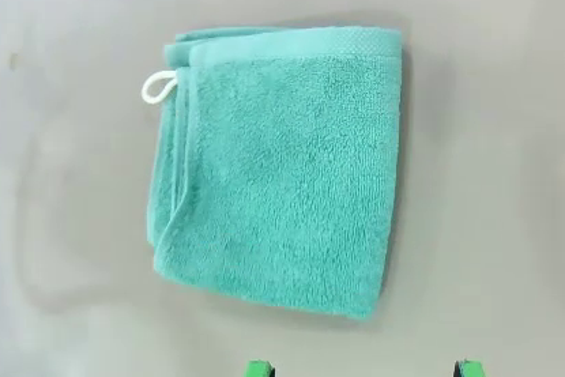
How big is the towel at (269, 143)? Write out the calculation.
True span ≈ 18.2 cm
Endpoints: (262, 302), (275, 27)
Span in the image = √((275 - 262)² + (302 - 27)²) = 275 px
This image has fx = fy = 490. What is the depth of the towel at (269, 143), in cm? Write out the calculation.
Depth = focal length × true span / span in the image = 490 × 18.2 / 275 = 32.4 cm
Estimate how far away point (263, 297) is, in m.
0.33
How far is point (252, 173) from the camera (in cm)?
33.0
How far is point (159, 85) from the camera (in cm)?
35.2
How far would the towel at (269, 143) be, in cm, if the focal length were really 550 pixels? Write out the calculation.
Depth = focal length × true span / span in the image = 550 × 18.2 / 275 = 36.4 cm
